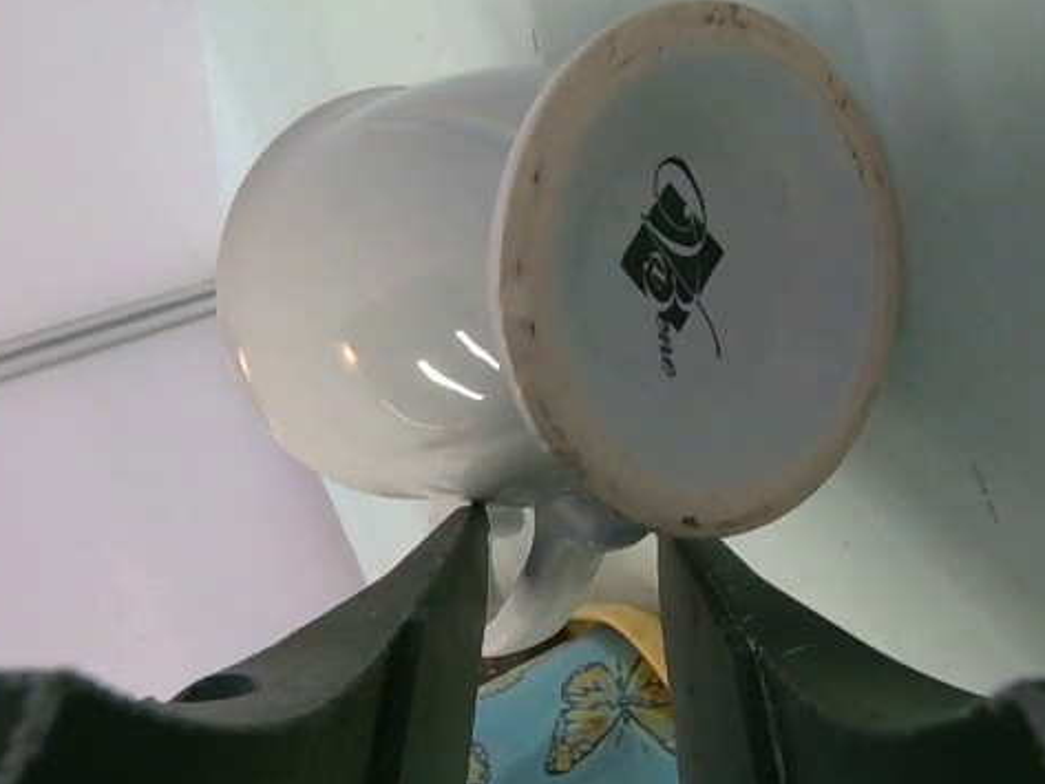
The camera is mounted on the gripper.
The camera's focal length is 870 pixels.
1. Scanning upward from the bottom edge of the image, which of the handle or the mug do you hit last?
The mug.
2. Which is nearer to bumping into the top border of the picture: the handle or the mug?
The mug.
